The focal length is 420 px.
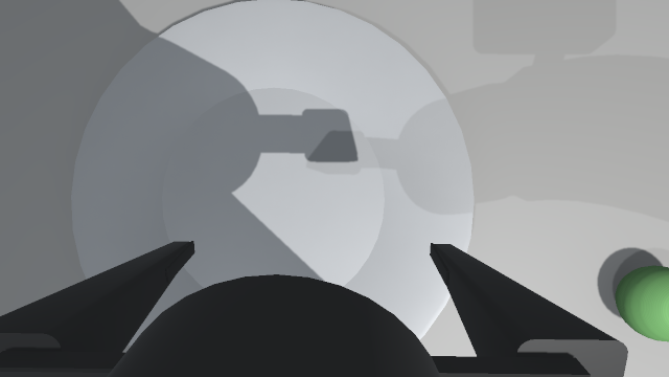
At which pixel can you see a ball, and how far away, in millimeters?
(645, 302), 232 millimeters

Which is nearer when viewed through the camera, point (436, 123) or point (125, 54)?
point (436, 123)

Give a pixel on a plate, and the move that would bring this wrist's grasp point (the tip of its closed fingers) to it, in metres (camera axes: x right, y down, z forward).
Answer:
[277, 159], offset (-0.029, -0.041, 0.116)

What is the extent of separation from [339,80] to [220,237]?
129 mm

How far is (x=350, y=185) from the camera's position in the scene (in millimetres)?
271

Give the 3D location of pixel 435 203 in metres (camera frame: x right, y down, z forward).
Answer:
(0.063, 0.009, 0.260)

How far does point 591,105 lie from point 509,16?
3.10 inches

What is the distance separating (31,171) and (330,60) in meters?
0.217

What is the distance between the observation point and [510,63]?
27.4 centimetres

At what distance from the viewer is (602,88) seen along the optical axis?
0.271 m

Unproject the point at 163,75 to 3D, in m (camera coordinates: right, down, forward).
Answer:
(-0.111, -0.073, 0.270)

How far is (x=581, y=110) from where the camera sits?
0.271 metres

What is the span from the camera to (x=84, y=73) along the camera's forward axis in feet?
0.937

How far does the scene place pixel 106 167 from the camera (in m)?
0.269

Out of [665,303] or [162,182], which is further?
[162,182]

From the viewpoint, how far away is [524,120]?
0.892 feet

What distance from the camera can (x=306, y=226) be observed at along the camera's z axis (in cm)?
27.1

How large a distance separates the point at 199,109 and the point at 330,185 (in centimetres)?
10.1
